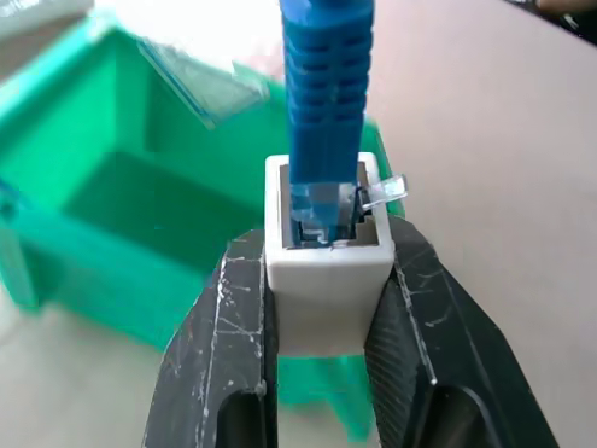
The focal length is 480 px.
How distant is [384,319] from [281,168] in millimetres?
29

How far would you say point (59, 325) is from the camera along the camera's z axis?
0.669ft

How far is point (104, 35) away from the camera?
0.674ft

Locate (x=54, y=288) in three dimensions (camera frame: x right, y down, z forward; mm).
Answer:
(-100, 26, 190)

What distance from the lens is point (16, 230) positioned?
0.445 feet

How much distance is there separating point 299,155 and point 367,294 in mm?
26

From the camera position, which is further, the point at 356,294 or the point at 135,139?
the point at 135,139

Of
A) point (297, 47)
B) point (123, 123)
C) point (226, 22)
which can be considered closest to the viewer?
point (297, 47)

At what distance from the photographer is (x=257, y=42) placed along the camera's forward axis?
15.42 inches

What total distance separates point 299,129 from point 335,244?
0.75 inches

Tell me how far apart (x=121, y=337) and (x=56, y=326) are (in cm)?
2.9

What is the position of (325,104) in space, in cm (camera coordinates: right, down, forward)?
(0.3, -1.6, 6.3)

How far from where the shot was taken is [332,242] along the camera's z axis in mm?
73

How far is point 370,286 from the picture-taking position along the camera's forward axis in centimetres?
7.5

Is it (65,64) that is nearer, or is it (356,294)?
(356,294)

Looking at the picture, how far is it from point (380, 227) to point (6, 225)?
0.117 m

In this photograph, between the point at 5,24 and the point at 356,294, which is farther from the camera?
the point at 5,24

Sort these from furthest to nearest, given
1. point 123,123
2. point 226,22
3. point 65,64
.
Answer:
point 226,22 > point 123,123 > point 65,64

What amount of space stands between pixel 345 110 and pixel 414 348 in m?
0.033

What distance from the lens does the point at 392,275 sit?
2.95 inches

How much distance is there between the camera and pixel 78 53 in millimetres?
196

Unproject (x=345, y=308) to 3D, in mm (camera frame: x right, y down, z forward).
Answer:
(8, 14, 78)

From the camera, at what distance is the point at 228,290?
0.231ft
